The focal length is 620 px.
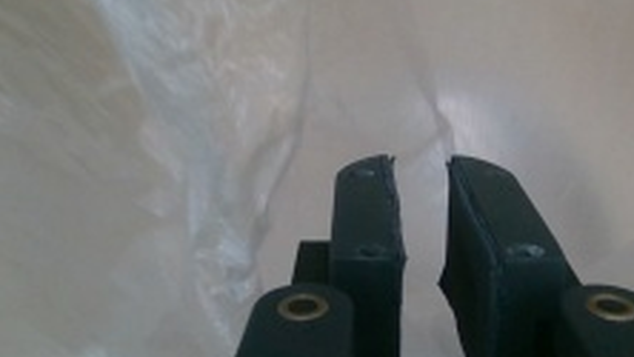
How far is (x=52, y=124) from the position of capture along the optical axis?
24.6cm

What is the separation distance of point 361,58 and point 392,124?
0.097ft

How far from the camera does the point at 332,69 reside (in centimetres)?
24.0

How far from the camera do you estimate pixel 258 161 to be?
0.234m

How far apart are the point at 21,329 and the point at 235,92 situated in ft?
0.375

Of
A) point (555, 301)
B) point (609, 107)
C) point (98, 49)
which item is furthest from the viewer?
point (98, 49)

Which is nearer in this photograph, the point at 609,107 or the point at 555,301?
the point at 555,301

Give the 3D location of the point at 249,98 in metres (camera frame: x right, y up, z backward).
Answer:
(-0.025, 0.030, -0.238)

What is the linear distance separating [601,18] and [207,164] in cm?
16.2

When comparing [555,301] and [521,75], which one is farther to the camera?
[521,75]

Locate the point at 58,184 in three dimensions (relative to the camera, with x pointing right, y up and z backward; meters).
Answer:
(-0.095, -0.002, -0.239)

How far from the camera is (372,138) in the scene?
0.759 ft

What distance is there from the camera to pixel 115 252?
0.762ft

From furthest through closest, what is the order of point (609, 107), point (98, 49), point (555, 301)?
point (98, 49) > point (609, 107) > point (555, 301)

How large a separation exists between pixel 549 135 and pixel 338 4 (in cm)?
9.6

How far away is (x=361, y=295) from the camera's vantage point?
0.264 feet

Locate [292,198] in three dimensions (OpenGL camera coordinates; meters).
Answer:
(-0.008, -0.007, -0.230)

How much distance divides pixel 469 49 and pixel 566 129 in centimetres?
4.8

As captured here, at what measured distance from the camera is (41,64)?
0.831 feet

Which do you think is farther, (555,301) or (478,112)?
(478,112)

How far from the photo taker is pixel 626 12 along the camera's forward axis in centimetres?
23.2

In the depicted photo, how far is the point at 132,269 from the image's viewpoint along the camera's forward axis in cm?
23.0

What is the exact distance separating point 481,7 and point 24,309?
20.5cm
